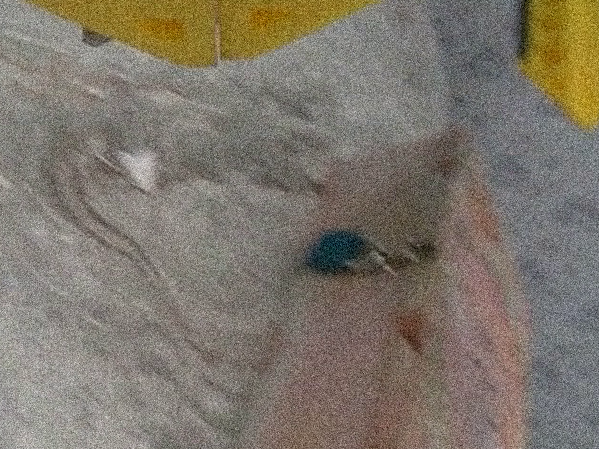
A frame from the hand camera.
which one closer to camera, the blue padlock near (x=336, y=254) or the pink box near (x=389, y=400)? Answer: the pink box
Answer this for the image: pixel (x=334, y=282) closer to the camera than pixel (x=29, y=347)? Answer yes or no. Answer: no
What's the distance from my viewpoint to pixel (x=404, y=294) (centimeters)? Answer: 36.1 cm
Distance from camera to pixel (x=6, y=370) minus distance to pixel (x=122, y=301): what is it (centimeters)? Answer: -5.7 cm
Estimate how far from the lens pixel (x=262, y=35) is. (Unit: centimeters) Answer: 8.6 cm
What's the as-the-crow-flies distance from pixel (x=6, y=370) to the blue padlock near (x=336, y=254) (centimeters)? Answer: 20.9 cm
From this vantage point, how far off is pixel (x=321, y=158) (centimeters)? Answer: 47.8 cm
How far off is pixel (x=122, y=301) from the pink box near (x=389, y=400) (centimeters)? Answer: 12.0 cm
